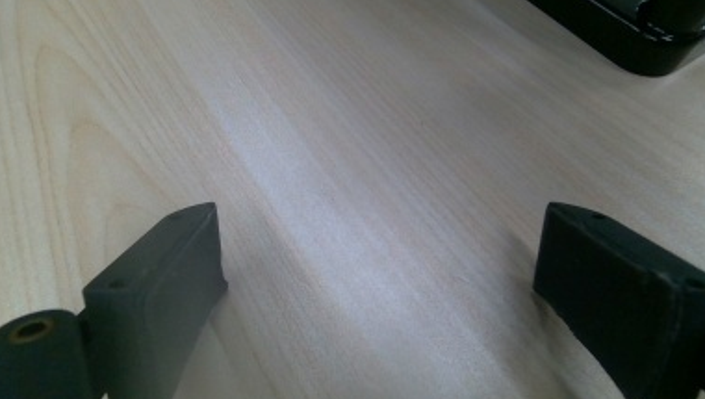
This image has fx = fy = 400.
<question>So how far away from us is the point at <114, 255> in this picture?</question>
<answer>~105 mm.</answer>
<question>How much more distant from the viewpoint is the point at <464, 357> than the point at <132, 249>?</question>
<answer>~28 mm.</answer>
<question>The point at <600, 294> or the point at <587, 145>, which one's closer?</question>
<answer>The point at <600, 294>.</answer>
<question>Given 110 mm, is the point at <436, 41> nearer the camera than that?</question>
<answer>No.</answer>
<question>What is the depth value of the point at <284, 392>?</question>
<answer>~90 mm.</answer>
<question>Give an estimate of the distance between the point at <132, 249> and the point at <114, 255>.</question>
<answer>~48 mm.</answer>
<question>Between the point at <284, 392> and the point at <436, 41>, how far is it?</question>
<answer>~123 mm.</answer>
